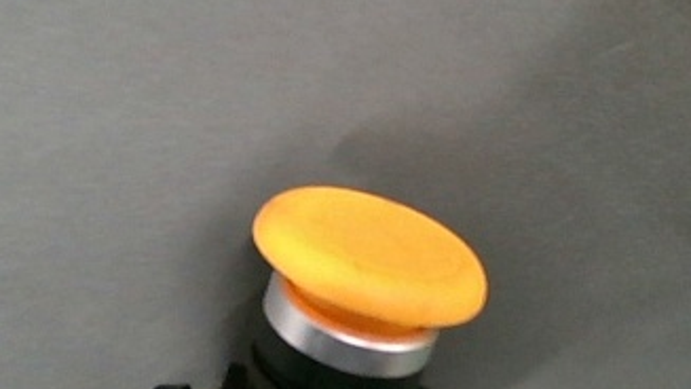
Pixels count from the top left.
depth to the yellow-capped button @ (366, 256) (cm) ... 12.9
